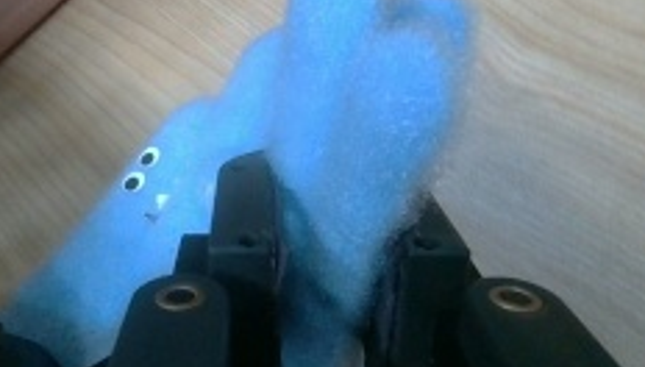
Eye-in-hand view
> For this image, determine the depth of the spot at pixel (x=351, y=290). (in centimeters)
About 8.6cm.
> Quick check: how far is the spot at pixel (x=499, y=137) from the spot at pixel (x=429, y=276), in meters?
About 0.109m.
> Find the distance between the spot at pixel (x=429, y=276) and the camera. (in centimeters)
About 7.8cm.
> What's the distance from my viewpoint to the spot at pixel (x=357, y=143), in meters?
About 0.082m.
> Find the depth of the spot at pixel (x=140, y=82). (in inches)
About 8.4in.
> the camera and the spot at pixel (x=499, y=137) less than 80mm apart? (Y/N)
N.
